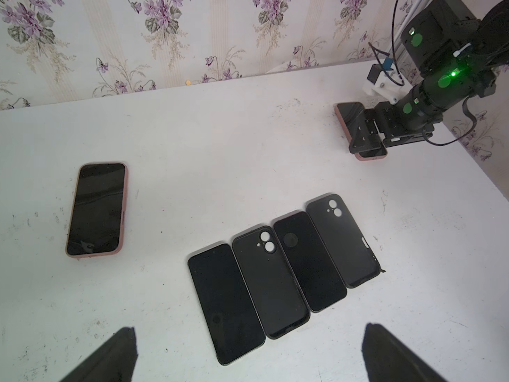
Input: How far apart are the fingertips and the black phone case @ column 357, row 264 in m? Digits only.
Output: 0.35
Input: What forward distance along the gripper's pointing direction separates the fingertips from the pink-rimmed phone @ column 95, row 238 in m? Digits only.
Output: 0.23
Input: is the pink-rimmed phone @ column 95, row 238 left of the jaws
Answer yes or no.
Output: Yes.
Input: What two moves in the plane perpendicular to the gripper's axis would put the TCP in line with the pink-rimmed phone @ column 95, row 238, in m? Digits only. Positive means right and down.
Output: [-0.23, 0.11]
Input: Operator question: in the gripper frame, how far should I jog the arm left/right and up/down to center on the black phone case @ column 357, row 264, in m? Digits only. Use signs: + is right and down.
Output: [0.18, 0.17]
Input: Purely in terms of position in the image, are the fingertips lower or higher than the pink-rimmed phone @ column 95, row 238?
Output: Lower.
